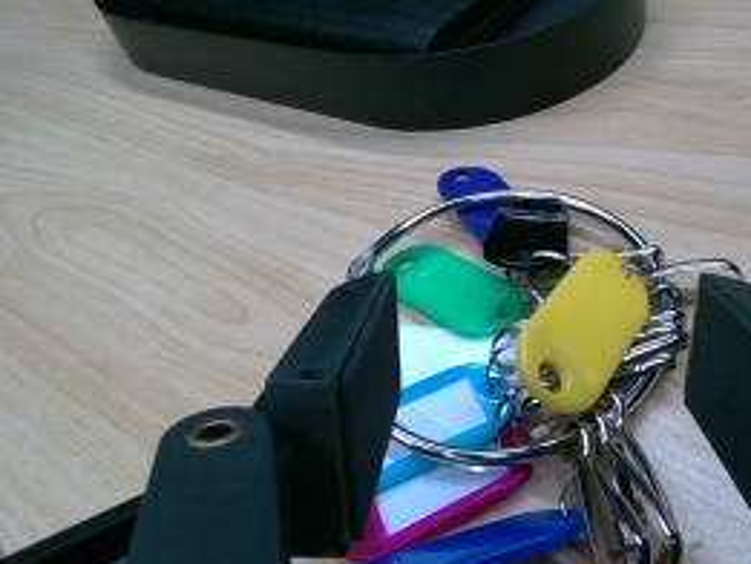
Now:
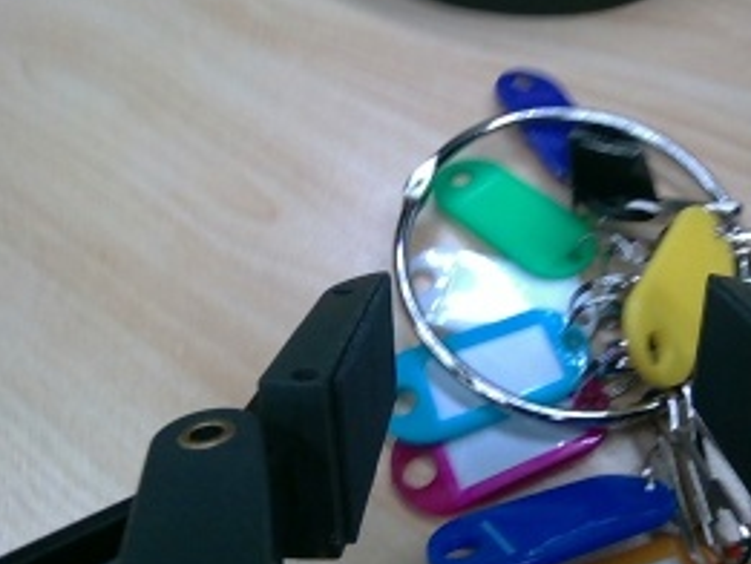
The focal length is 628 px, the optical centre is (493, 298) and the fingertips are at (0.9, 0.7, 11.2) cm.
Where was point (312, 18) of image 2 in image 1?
[291, 158]
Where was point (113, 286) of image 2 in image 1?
[107, 392]
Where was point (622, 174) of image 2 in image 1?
[541, 235]
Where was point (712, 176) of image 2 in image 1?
[634, 228]
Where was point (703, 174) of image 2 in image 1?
[627, 228]
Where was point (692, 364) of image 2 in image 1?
[600, 388]
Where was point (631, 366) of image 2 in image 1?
[539, 400]
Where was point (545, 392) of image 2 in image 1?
[469, 436]
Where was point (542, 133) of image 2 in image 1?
[476, 215]
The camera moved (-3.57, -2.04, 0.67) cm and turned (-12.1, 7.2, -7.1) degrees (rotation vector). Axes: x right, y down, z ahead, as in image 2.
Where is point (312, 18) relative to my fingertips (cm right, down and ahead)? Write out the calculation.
Match in image 1: (291, 158)
Lens distortion: small
Corrected for the turn = (291, 158) rotated by (12.1, -7.2, 7.1) degrees = (210, -35)
Parallax in x = 210 - 312 = -102 px
Pixels from centre = 210 - 493 = -283 px
Depth = (focal length * move right - pixels from centre * move ahead) / parallax = (628 * (-3.57) - (-283) * 0.67) / (-102) = (-2241.96 - (-189.61)) / (-102) = -2052.35 / (-102) = 20.1 cm
Right of the camera = (x - centre x) * depth / focal length = (312 - 493) * 20.1 / 628 = -5.8 cm
Down from the camera = (y - centre y) * depth / focal length = (18 - 298) * 20.1 / 628 = -9.0 cm
Offset = (right, down, depth) - fingertips = (-5.8, -9.0, 20.1) - (0.9, 0.7, 11.2) = (-6.7, -9.7, 8.9) cm
Between the fingers? no
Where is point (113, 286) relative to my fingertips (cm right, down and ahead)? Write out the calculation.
Match in image 1: (107, 392)
Lens distortion: small
Corrected for the turn = (107, 392) rotated by (12.1, -7.2, 7.1) degrees = (-12, 203)
Parallax in x = -12 - 113 = -125 px
Pixels from centre = -12 - 493 = -505 px
Depth = (focal length * move right - pixels from centre * move ahead) / parallax = (628 * (-3.57) - (-505) * 0.67) / (-125) = (-2241.96 - (-338.35)) / (-125) = -1903.61 / (-125) = 15.2 cm
Right of the camera = (x - centre x) * depth / focal length = (113 - 493) * 15.2 / 628 = -9.2 cm
Down from the camera = (y - centre y) * depth / focal length = (286 - 298) * 15.2 / 628 = -0.3 cm
Offset = (right, down, depth) - fingertips = (-9.2, -0.3, 15.2) - (0.9, 0.7, 11.2) = (-10.1, -1.0, 4.0) cm
Between the fingers? no
